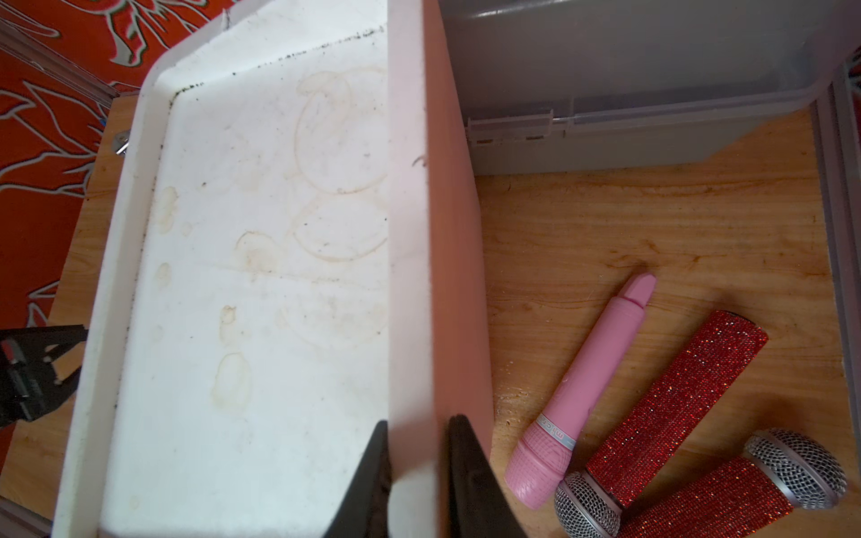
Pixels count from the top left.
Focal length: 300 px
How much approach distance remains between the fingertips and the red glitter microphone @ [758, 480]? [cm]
8.2cm in the pointing direction.
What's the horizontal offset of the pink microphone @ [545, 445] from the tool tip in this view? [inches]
For the pink microphone @ [545, 445]: 4.4in right.
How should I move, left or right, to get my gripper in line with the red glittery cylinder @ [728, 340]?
That's right.
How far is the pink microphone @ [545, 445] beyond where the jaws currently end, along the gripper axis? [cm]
11.7cm more.
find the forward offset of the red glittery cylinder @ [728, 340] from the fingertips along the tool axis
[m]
Looks like 0.143m.
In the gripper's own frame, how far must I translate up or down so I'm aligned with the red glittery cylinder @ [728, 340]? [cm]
The up/down move of the end effector in its own frame that lines it up with the red glittery cylinder @ [728, 340] is 8.4cm down.
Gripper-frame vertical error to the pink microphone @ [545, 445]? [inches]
The up/down move of the end effector in its own frame that lines it up with the pink microphone @ [545, 445] is 7.0in down.
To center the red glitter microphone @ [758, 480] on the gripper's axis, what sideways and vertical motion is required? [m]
To center the red glitter microphone @ [758, 480] on the tool axis, the gripper moves 0.265m right and 0.164m down.
